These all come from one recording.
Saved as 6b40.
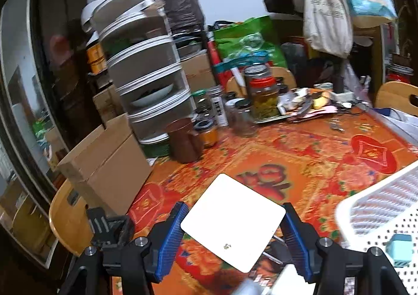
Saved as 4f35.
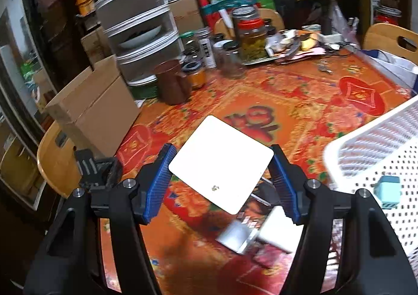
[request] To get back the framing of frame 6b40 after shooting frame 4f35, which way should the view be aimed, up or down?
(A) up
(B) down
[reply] (A) up
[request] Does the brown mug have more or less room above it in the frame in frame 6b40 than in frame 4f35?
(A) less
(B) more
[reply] (B) more
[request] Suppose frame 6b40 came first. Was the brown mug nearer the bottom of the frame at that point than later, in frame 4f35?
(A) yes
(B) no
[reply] (A) yes
